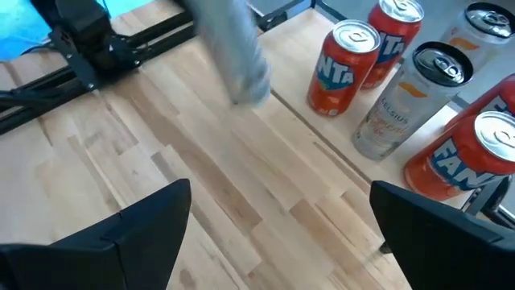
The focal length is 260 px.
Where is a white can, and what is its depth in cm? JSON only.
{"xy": [435, 72], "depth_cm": 23.2}
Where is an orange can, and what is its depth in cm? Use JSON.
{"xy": [467, 159], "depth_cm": 24.8}
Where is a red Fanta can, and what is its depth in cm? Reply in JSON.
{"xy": [497, 99], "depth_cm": 29.4}
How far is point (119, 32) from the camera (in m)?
0.650
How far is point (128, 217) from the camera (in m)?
0.070
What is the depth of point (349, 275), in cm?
42.5
